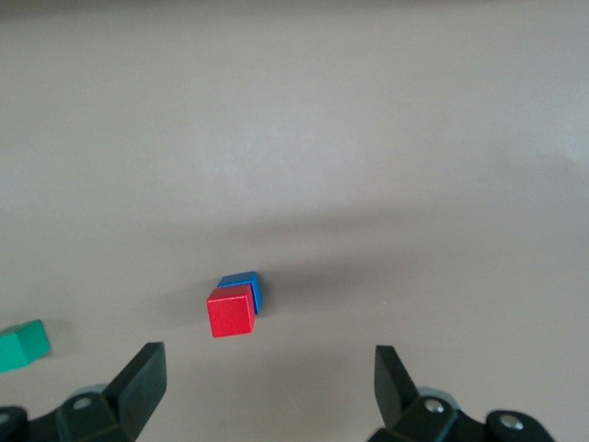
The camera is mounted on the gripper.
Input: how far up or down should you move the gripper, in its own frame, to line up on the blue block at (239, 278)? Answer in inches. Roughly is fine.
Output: 2 in down
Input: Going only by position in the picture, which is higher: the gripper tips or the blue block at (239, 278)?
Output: the blue block at (239, 278)
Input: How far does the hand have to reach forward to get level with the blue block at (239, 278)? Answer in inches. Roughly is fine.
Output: approx. 13 in
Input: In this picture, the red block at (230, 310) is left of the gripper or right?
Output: left
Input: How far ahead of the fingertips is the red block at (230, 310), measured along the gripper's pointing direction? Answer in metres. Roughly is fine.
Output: approx. 0.25 m
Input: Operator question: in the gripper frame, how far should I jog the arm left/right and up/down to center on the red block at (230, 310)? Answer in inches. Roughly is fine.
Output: 3 in left, 3 in down
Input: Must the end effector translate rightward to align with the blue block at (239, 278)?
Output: no
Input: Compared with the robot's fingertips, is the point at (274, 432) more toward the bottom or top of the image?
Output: bottom
